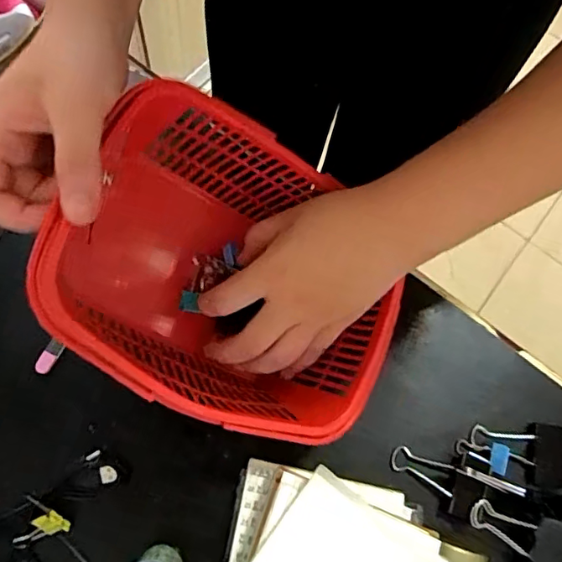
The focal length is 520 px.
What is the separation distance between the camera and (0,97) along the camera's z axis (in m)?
0.234

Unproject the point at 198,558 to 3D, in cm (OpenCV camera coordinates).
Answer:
(-5.6, 18.3, 35.7)

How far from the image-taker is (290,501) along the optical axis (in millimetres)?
323

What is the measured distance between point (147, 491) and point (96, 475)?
0.120 feet

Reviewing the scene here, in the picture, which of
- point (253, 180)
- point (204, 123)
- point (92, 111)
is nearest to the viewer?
point (92, 111)

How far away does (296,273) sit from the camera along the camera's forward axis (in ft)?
1.026

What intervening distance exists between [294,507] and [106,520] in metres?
0.132

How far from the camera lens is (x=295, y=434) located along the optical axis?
0.308 meters

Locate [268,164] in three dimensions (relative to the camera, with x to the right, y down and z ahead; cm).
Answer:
(-0.9, -7.3, 32.5)

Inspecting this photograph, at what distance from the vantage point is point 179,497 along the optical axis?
0.368 m

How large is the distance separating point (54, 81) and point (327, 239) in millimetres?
168

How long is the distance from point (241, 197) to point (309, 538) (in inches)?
8.59

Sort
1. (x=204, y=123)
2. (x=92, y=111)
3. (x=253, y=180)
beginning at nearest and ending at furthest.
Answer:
(x=92, y=111) → (x=204, y=123) → (x=253, y=180)

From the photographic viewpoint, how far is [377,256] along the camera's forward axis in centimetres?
30.9

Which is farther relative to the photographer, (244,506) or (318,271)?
(244,506)

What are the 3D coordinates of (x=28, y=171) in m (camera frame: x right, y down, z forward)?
(-0.126, -0.055, 0.248)

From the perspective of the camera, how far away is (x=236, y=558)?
0.339 meters

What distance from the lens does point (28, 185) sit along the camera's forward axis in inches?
9.83

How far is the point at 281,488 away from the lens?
327 mm

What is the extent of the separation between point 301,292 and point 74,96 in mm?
164

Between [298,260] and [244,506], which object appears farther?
[244,506]

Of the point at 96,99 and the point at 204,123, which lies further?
the point at 204,123

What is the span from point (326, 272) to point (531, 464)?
218 mm
